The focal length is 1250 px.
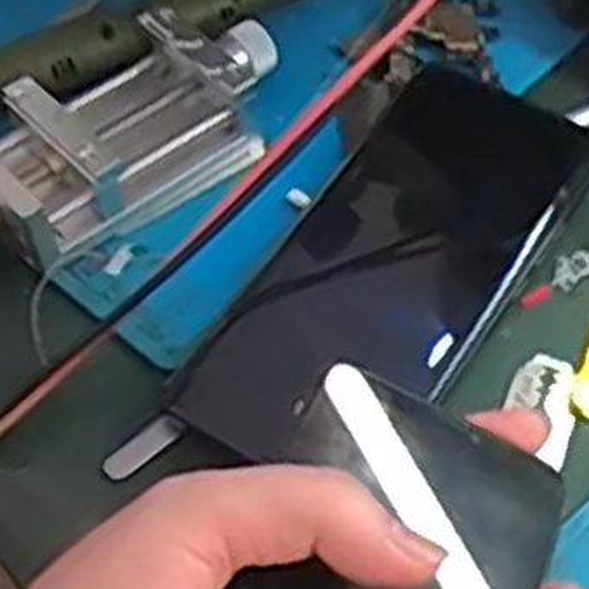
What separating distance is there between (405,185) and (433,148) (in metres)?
0.017

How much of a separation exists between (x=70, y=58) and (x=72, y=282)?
0.093m

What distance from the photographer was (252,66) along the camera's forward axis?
46.5cm

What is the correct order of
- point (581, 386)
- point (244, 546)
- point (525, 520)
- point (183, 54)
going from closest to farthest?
point (244, 546)
point (525, 520)
point (581, 386)
point (183, 54)

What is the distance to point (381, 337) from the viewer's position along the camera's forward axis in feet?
1.651

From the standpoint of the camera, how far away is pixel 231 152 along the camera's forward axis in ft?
1.490

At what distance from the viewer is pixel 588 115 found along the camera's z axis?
17.91 inches

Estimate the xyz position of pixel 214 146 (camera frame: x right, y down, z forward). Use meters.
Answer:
(-0.028, -0.053, 0.451)

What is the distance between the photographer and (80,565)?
0.280 meters

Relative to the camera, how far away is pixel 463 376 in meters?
0.391

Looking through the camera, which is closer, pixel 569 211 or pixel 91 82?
pixel 569 211

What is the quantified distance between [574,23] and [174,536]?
11.83 inches

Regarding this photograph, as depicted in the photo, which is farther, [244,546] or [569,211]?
[569,211]

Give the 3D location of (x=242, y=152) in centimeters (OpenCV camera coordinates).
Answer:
(-1.9, -5.1, 45.6)

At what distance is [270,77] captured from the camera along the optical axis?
469 mm

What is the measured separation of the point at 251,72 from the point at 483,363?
146mm

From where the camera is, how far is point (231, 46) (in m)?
0.462

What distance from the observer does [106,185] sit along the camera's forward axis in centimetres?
43.0

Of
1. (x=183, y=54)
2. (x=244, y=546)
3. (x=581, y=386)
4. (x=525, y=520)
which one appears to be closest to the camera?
(x=244, y=546)

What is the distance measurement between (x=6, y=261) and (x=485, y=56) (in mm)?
195

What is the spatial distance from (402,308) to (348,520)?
0.236m

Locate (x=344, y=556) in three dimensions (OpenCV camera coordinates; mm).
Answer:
(11, 58, 275)

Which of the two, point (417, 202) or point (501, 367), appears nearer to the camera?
point (501, 367)
